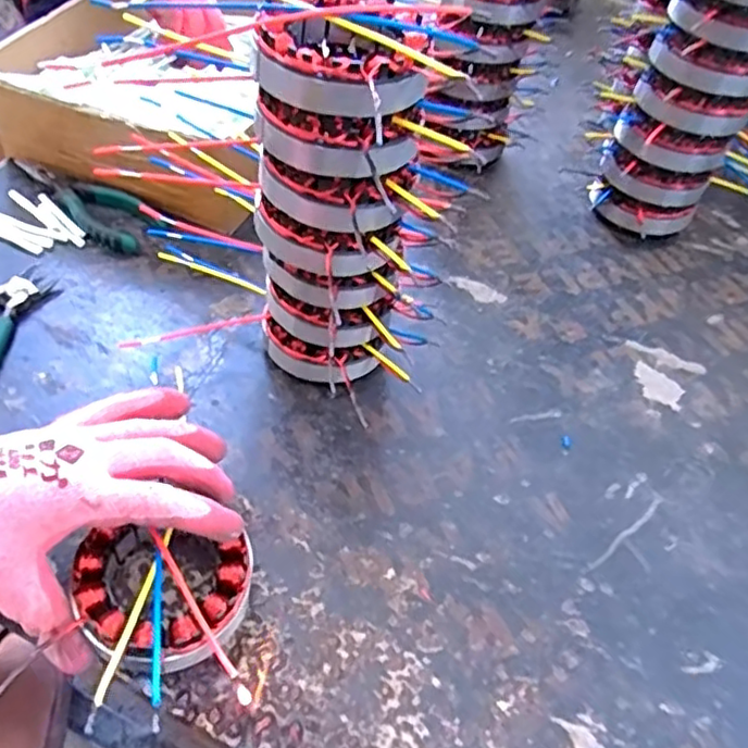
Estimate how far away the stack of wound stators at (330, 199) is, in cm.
39.7
